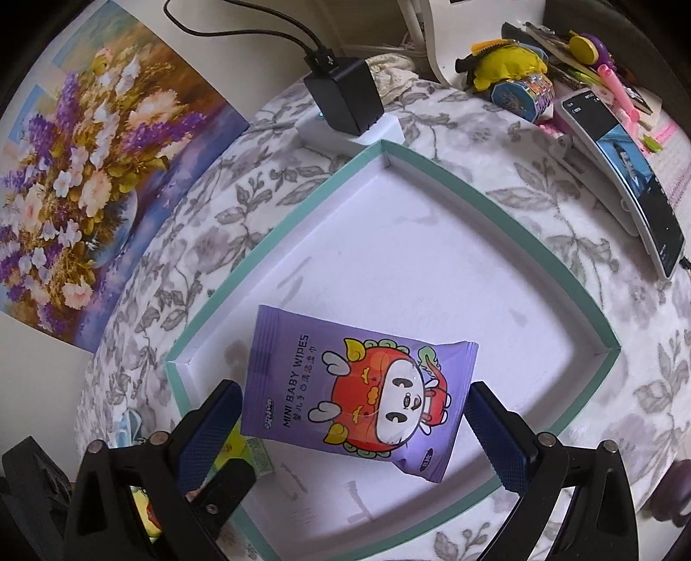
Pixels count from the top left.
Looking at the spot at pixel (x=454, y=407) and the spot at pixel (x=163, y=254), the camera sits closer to the spot at pixel (x=454, y=407).
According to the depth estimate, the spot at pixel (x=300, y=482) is 16.8 cm from the camera.
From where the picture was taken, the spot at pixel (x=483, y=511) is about 12.0 cm away.
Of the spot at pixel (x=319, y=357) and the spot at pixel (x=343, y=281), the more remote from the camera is the spot at pixel (x=343, y=281).
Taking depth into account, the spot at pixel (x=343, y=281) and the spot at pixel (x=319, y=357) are 10.1 cm apart.
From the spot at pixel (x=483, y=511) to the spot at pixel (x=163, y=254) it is 46.6 cm.
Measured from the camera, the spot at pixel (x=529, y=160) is 16.7 cm away.
